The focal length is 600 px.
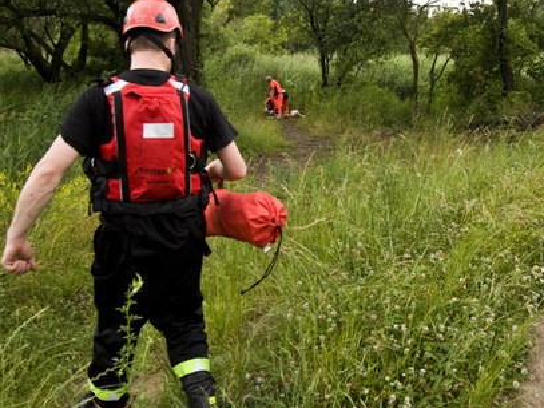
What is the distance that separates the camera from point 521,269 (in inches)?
147

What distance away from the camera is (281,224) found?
2754mm

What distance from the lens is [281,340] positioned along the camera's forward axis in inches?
122

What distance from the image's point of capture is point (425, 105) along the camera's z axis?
17.6 metres

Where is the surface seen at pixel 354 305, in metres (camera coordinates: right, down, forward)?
(0.43, 0.51, 3.05)

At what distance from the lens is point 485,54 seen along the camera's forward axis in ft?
50.3

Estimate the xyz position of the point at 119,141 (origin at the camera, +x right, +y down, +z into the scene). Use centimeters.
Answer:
(-58, -25, 241)

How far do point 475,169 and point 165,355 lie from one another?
3.36 meters

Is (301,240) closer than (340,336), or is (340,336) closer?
(340,336)

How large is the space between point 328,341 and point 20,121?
16.1ft

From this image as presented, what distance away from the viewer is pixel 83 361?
336 cm

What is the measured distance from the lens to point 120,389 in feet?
8.74

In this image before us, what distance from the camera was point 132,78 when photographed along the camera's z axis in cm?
246

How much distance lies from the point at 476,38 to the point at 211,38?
7.67 metres

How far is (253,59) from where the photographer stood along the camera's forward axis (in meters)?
20.6

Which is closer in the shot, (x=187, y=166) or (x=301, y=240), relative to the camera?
(x=187, y=166)

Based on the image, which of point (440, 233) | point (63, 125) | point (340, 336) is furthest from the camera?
point (440, 233)

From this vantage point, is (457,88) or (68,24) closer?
(68,24)

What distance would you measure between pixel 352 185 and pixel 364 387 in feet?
8.65

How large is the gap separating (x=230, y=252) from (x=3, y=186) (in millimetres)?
2257

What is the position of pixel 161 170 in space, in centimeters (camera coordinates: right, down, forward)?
(-43, -14, 244)

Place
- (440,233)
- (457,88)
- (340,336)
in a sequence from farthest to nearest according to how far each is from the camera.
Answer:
(457,88)
(440,233)
(340,336)

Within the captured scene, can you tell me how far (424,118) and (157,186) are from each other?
46.2ft
